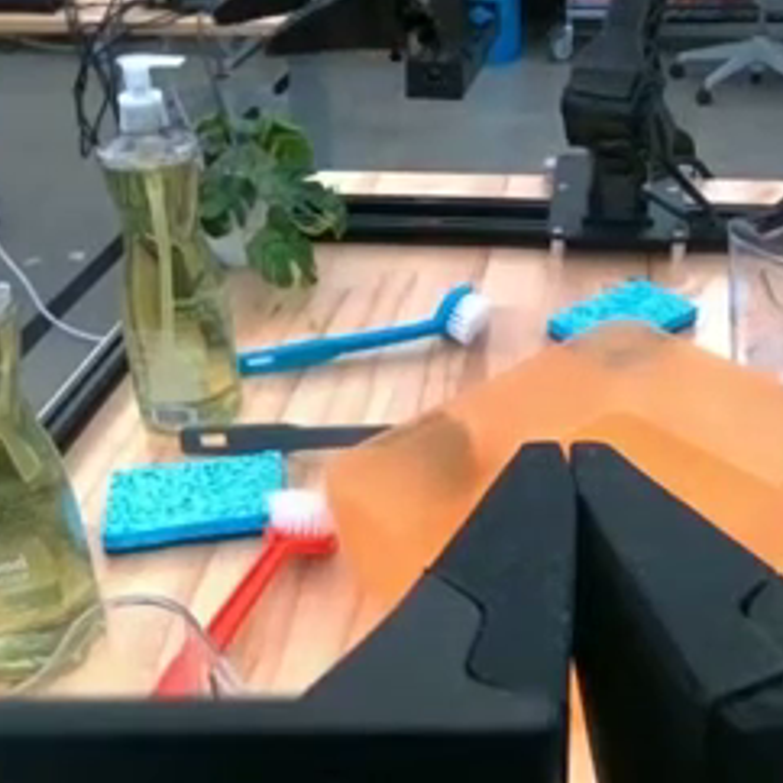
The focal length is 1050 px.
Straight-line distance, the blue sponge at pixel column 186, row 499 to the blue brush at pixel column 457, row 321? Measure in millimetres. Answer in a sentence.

Measured point to point, the blue sponge at pixel column 186, row 499 and the blue brush at pixel column 457, row 321 are 253 mm apart.

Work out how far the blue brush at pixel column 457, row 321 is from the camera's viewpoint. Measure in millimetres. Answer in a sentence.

In this image, the depth of the blue brush at pixel column 457, row 321 is roughly 787 mm.

